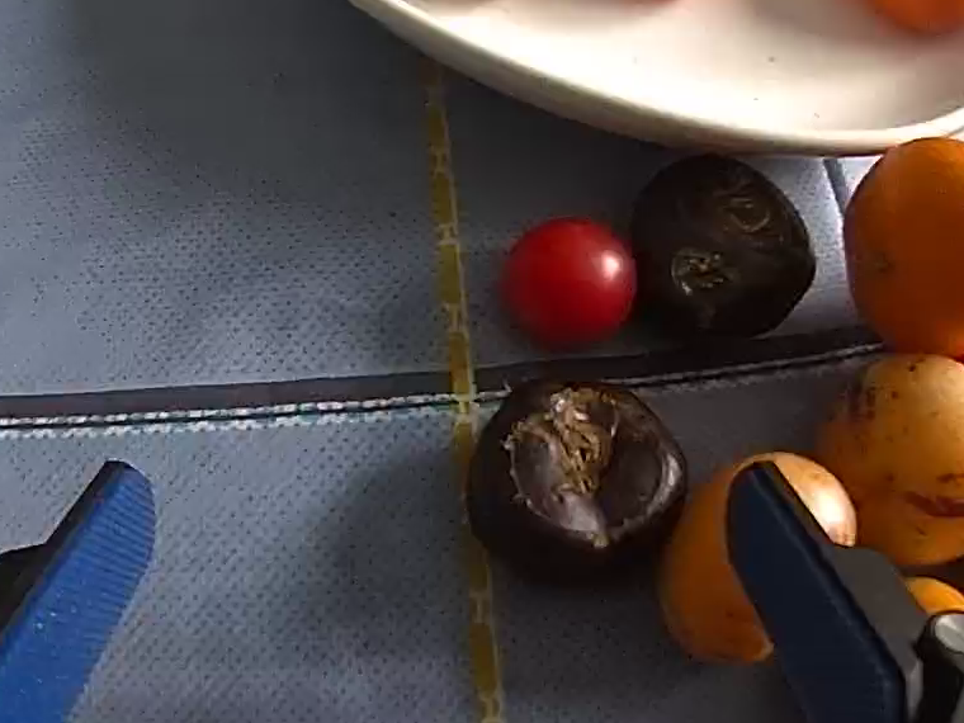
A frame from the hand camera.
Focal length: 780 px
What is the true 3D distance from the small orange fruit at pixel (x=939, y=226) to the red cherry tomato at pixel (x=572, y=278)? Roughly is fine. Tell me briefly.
Just about 3 in.

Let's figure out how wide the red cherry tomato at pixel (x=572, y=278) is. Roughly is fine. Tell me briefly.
Looks like 1 in.

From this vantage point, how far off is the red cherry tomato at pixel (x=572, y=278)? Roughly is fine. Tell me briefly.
Around 6 in.

